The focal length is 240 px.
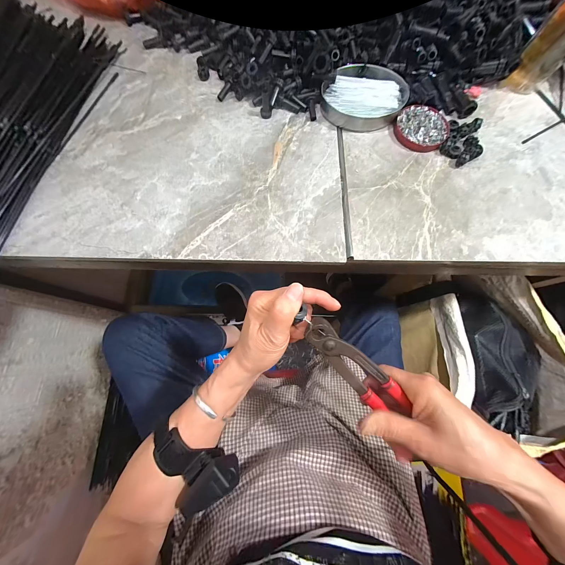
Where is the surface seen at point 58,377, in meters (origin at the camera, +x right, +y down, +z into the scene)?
(-0.606, 0.258, 0.647)

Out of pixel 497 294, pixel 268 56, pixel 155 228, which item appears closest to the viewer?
pixel 155 228

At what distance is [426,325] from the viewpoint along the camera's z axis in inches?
22.10

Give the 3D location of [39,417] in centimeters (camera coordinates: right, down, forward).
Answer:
(-60.8, 33.7, 59.9)

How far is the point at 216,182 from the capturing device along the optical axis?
34.8 cm

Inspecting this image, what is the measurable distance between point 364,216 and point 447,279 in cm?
33.3

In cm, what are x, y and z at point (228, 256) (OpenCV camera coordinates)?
(-7.2, -3.4, 31.7)

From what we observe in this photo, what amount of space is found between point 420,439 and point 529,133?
50.7cm

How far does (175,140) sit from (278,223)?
0.208 metres

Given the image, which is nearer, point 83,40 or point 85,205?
point 85,205

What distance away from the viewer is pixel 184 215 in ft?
1.087

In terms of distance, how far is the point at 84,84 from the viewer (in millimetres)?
375

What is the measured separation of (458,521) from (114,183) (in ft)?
4.551

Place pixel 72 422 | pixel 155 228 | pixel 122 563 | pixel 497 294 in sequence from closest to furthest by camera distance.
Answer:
pixel 122 563 → pixel 155 228 → pixel 497 294 → pixel 72 422

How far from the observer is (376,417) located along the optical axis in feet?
0.739

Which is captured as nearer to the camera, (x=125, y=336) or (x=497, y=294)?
(x=125, y=336)

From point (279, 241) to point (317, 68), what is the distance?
27.5cm

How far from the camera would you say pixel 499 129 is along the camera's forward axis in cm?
39.3

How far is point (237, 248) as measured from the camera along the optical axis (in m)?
0.321

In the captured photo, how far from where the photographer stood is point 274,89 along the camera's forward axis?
37.2cm

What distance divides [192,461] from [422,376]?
25.4 cm

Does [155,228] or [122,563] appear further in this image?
[155,228]

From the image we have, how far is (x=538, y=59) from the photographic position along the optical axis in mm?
379
